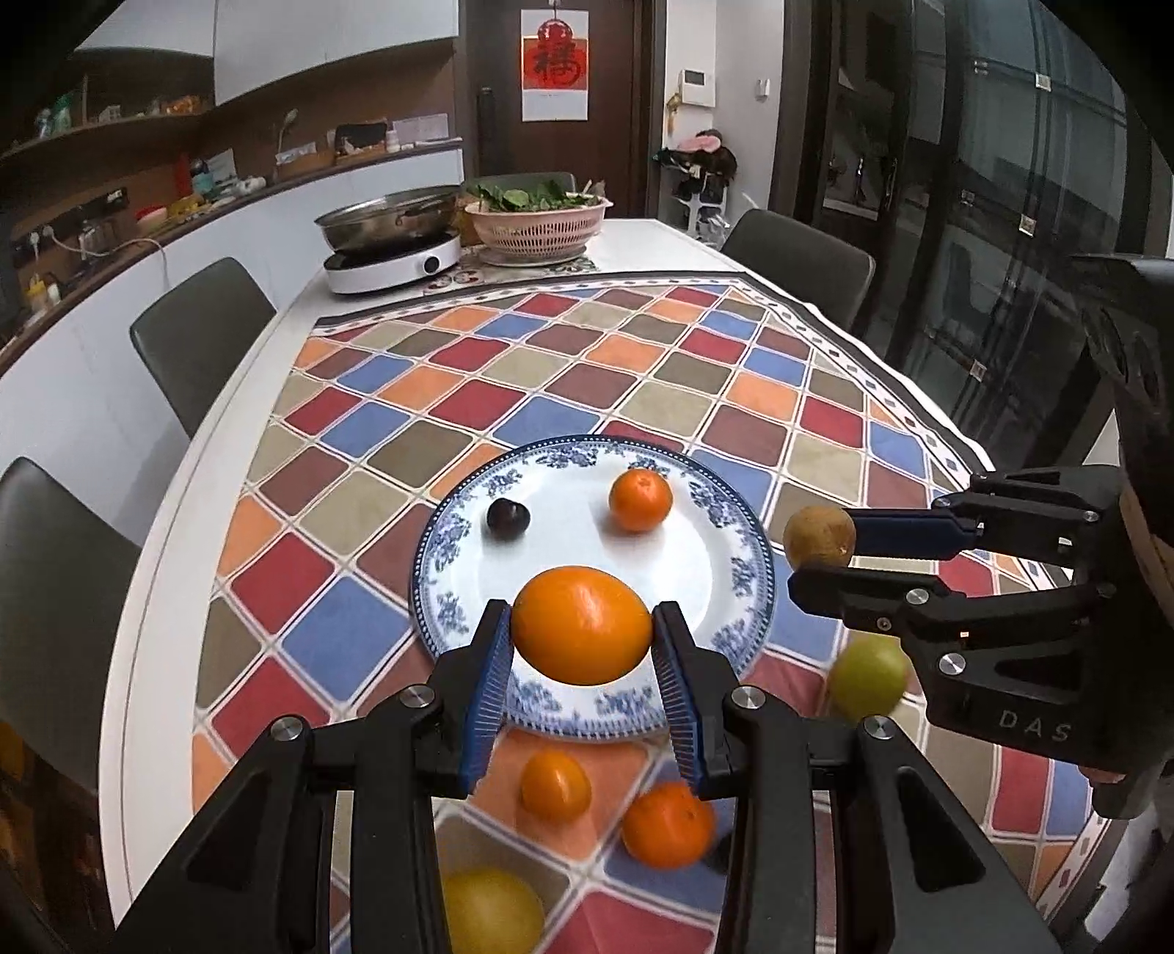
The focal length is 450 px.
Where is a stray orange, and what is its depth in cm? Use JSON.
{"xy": [580, 627], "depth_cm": 10.2}
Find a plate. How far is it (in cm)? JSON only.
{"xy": [706, 558], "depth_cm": 27.4}
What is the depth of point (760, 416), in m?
0.388
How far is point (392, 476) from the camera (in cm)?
33.1
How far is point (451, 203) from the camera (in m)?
0.597
